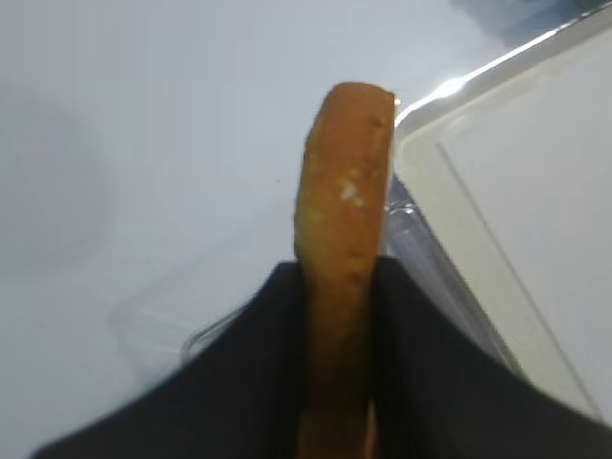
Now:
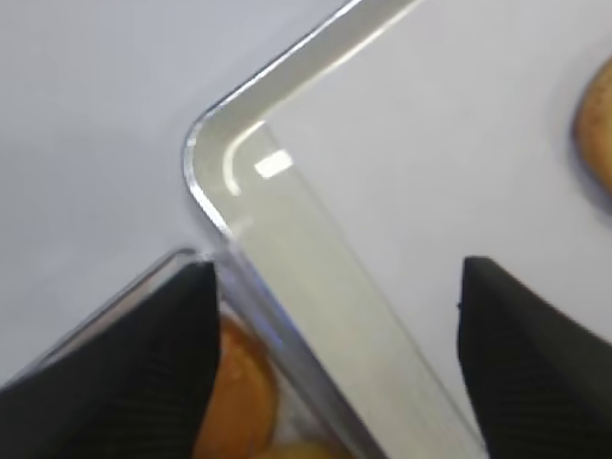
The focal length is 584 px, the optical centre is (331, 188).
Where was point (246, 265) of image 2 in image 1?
[422, 226]
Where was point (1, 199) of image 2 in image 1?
[188, 158]
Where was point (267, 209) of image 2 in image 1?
[419, 191]
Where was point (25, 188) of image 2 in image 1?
[211, 151]
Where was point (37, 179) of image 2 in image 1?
[223, 145]
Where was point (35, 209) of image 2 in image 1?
[218, 170]
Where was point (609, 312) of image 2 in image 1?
out of view
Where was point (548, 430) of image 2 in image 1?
on the gripper
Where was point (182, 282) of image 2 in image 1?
on the gripper
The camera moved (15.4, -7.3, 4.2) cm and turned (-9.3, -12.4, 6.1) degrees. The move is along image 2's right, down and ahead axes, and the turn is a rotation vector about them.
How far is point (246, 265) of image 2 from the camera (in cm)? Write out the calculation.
Same point in image 1: (422, 226)
Lens distortion: small
Without the rotation = (422, 226) rotated by (9.3, 12.4, -6.1) degrees = (558, 113)
Shift in x = 558 - 246 = 312 px
Pixels from centre = 558 - 331 = 227 px
Depth = (focal length · move right - pixels from centre · move ahead) / shift = (584 · 15.4 - 227 · 4.2) / 312 = (8993.6 - 953.4) / 312 = 8040.2 / 312 = 25.8 cm
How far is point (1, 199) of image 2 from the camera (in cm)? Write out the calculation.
Same point in image 1: (188, 158)
Lens distortion: small
Without the rotation = (188, 158) rotated by (9.3, 12.4, -6.1) degrees = (308, 72)
Shift in x = 308 - 1 = 307 px
Pixels from centre = 308 - 331 = -23 px
Depth = (focal length · move right - pixels from centre · move ahead) / shift = (584 · 15.4 - (-23) · 4.2) / 307 = (8993.6 - (-96.6)) / 307 = 9090.2 / 307 = 29.6 cm
